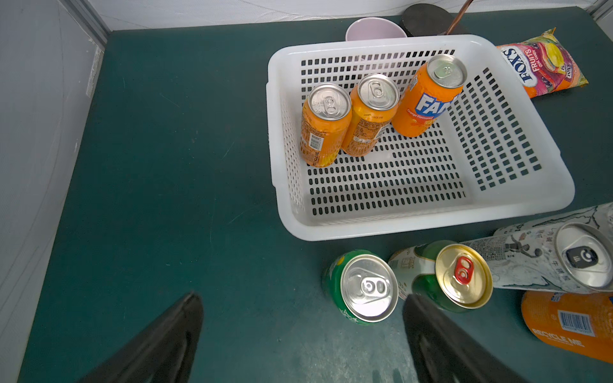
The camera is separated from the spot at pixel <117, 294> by 29 centimeters.
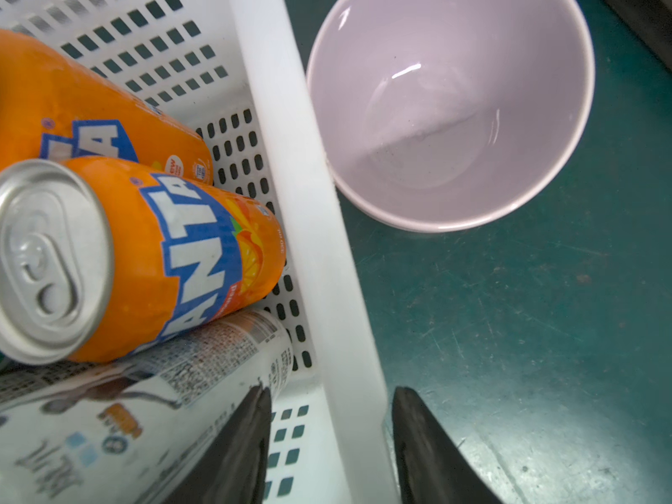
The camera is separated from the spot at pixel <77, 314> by 8 centimeters.
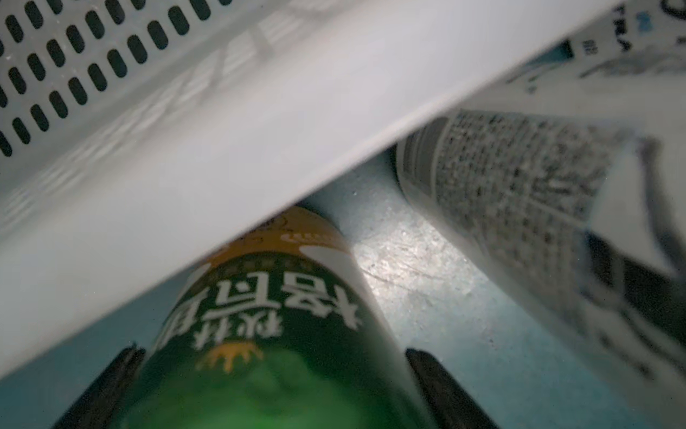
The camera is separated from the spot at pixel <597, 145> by 6 centimeters.
